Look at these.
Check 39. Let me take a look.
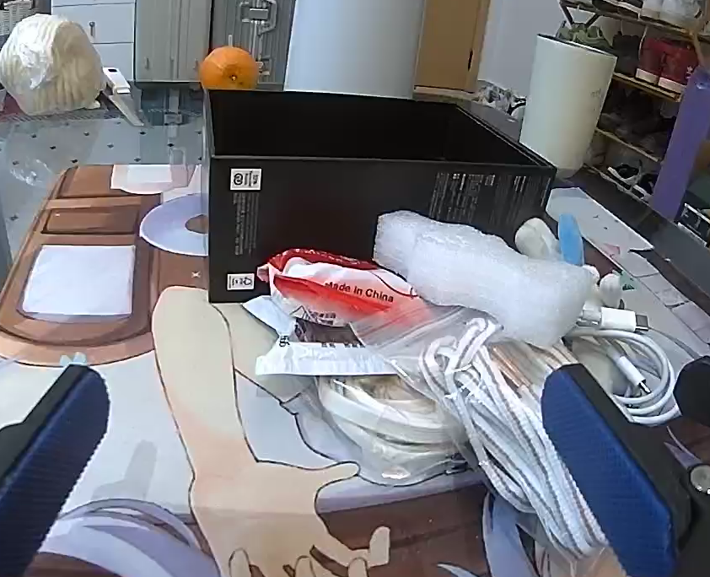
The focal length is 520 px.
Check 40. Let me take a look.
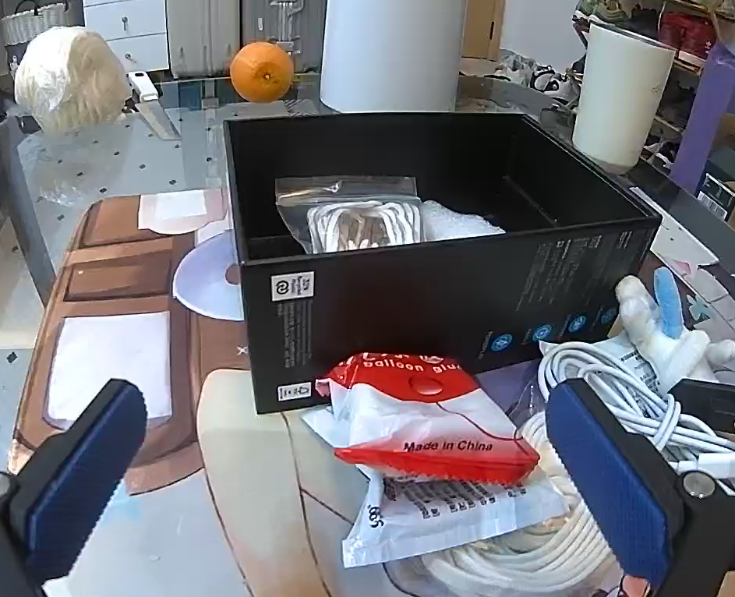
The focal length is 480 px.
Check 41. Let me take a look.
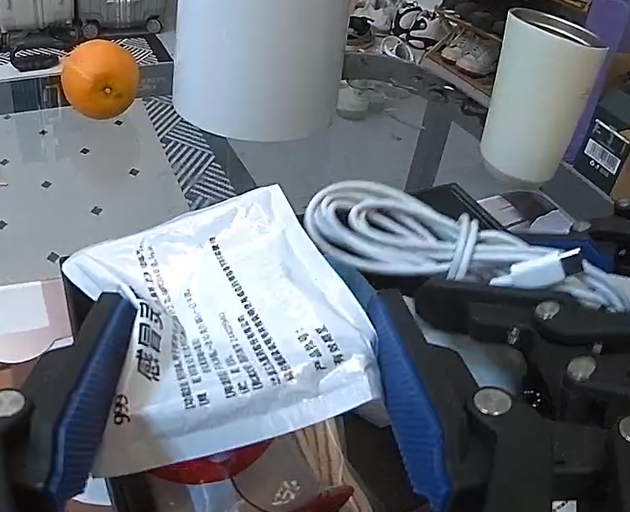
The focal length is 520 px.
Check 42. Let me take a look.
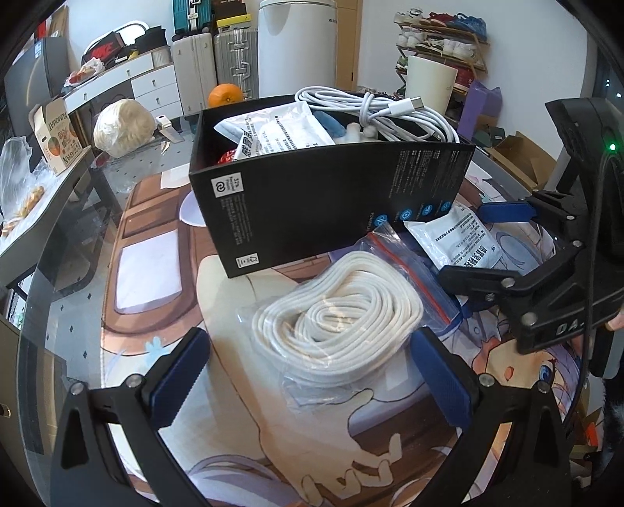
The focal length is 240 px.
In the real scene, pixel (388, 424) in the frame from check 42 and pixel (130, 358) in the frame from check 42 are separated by 145 mm, point to point.
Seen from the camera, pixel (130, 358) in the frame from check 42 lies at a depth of 102 mm.
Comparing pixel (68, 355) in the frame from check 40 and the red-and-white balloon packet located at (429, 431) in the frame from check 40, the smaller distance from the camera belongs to the red-and-white balloon packet located at (429, 431) in the frame from check 40.
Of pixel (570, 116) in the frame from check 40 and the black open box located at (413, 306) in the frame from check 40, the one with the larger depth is pixel (570, 116) in the frame from check 40.
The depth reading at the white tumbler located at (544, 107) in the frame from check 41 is 341 mm.
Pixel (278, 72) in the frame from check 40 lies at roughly 415 mm from the camera.
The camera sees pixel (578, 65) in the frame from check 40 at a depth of 1672 mm.
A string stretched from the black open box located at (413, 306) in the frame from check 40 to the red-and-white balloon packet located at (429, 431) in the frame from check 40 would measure 48 mm.
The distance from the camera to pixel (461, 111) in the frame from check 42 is 1085 mm.
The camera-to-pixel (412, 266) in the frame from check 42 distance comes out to 143 mm.
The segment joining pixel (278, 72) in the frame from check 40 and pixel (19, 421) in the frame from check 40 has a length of 379 mm.
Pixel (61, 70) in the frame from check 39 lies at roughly 408 mm from the camera.
